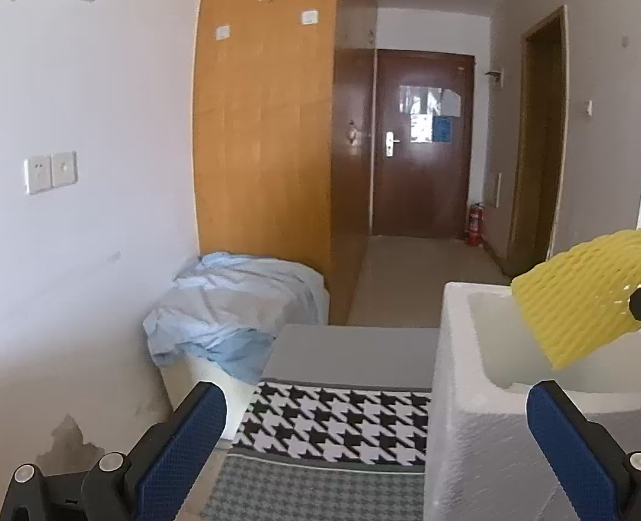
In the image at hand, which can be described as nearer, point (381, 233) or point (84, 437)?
point (84, 437)

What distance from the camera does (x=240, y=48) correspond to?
1.26 metres

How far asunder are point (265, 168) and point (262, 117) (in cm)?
20.4

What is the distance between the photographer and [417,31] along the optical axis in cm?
321.2

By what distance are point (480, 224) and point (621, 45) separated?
103.61 inches

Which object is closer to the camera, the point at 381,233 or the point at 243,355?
the point at 243,355

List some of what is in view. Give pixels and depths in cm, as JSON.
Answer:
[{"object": "sleeve", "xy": [589, 300], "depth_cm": 16.3}, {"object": "box", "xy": [491, 434], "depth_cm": 15.3}, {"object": "houndstooth cloth", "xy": [337, 409], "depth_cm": 38.7}]

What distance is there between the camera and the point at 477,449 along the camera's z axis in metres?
0.16

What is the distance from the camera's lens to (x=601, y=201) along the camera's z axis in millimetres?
1343

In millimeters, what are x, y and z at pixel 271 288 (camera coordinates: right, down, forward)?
(-175, 97, 1278)

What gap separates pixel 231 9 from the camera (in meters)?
1.21

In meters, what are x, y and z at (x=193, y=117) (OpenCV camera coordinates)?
(-0.547, -0.593, 1.385)

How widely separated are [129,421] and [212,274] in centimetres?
64.8

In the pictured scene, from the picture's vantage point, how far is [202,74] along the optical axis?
1.32 metres

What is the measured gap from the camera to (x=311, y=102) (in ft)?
4.23

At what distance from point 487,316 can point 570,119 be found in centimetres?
202.7

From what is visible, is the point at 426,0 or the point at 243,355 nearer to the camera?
the point at 243,355

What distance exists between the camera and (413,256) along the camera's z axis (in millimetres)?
3263
